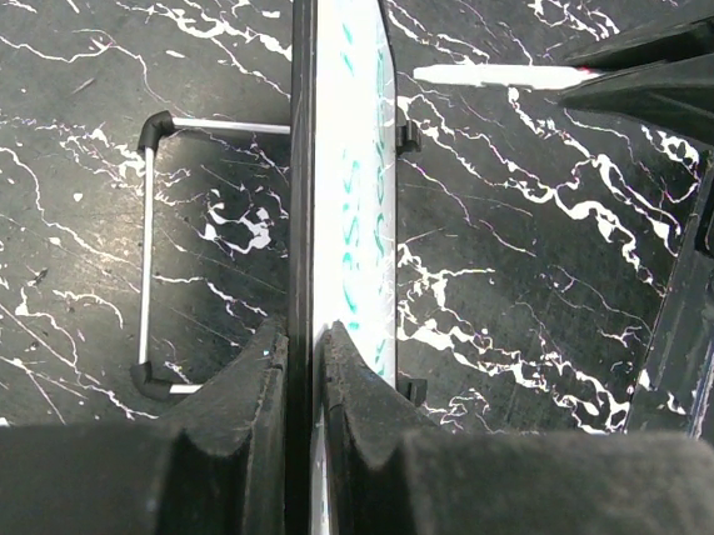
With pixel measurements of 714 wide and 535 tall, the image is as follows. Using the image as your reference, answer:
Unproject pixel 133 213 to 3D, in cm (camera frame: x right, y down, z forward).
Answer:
(-12.5, -3.0, 29.2)

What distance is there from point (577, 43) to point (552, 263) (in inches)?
7.14

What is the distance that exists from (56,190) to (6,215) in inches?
1.09

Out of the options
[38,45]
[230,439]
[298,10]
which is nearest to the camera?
[230,439]

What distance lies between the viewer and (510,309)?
0.393 metres

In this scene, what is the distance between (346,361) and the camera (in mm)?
107

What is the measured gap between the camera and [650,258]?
1.493 ft

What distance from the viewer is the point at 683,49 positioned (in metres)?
0.233

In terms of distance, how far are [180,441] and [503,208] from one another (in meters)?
0.381

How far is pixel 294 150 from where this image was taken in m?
0.130

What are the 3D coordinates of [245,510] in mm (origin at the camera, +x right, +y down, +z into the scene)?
(-12, 26, 58)

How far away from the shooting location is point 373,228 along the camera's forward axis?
235mm

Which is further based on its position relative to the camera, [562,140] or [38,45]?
[562,140]

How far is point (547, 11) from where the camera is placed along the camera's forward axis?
43.4 centimetres

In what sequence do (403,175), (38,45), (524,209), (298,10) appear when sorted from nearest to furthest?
(298,10), (38,45), (403,175), (524,209)

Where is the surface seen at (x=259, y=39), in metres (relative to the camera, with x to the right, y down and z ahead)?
(-0.061, -0.142, 0.332)

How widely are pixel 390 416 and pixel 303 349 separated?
0.151ft

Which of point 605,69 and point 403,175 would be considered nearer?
point 605,69

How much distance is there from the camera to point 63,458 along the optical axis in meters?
0.031

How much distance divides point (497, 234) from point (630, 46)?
17.2cm

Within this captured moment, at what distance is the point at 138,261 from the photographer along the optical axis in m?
0.291

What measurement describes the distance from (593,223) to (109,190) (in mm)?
350

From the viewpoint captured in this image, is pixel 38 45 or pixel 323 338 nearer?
pixel 323 338
